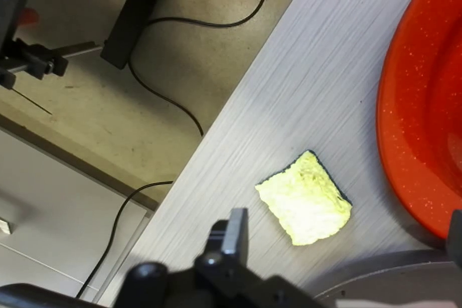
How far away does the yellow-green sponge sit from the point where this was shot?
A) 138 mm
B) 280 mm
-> B)
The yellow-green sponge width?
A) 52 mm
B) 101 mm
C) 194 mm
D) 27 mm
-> A)
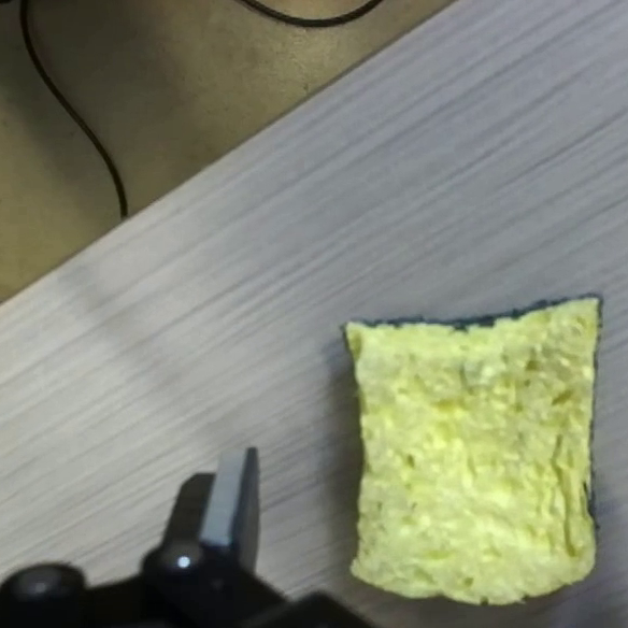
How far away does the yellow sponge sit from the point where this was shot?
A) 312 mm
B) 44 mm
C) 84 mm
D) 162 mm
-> D)
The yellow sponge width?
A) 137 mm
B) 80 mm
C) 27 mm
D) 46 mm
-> D)
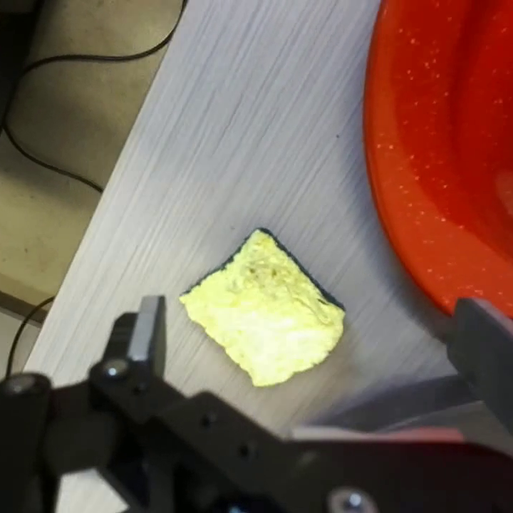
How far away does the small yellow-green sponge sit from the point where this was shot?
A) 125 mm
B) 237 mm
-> B)
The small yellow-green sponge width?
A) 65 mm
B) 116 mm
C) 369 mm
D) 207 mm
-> A)
